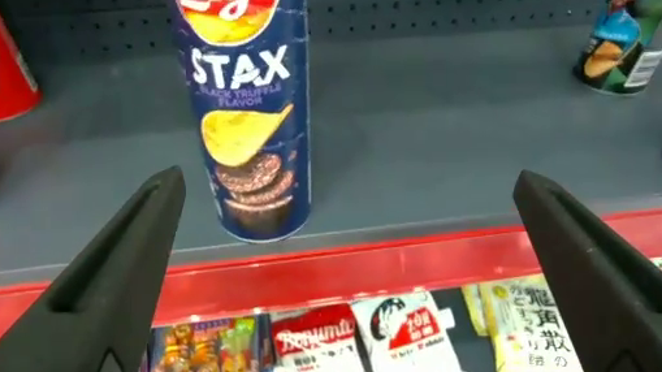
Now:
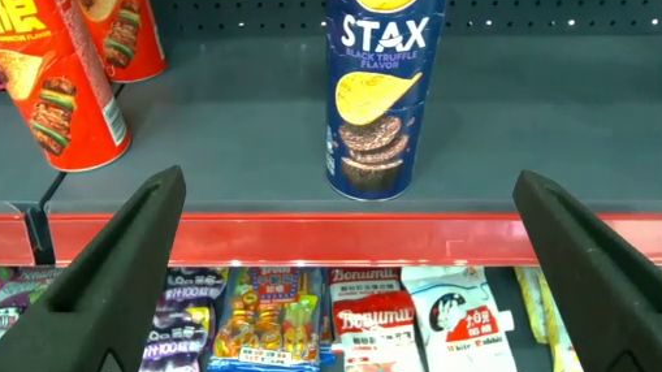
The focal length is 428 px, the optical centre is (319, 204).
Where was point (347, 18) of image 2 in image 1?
[194, 52]
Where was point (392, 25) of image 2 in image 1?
[243, 58]
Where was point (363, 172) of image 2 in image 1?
[251, 213]
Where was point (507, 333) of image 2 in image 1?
[449, 331]
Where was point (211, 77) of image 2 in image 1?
[93, 108]
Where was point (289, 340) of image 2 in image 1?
[227, 371]
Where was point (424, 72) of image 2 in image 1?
[295, 103]
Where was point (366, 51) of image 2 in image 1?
[220, 88]
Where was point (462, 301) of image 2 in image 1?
[402, 305]
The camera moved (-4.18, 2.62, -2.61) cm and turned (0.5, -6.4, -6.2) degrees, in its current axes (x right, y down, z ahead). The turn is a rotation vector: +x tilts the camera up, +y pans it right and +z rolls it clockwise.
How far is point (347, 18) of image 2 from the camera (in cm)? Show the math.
Same point in image 1: (194, 52)
Lens distortion: small
Without the rotation = (194, 52) rotated by (-0.5, 6.4, 6.2) degrees = (261, 50)
Disparity in x = 261 - 347 = -86 px
Pixels from centre = 261 - 319 = -58 px
Depth = (focal length * move right - pixels from centre * move ahead) / disparity = (428 * (-4.18) - (-58) * (-2.61)) / (-86) = (-1789.04 - 151.38) / (-86) = -1940.42 / (-86) = 22.6 cm
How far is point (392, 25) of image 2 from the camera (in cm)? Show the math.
Same point in image 1: (243, 58)
Lens distortion: small
Without the rotation = (243, 58) rotated by (-0.5, 6.4, 6.2) degrees = (307, 59)
Disparity in x = 307 - 392 = -85 px
Pixels from centre = 307 - 319 = -12 px
Depth = (focal length * move right - pixels from centre * move ahead) / disparity = (428 * (-4.18) - (-12) * (-2.61)) / (-85) = (-1789.04 - 31.32) / (-85) = -1820.36 / (-85) = 21.4 cm
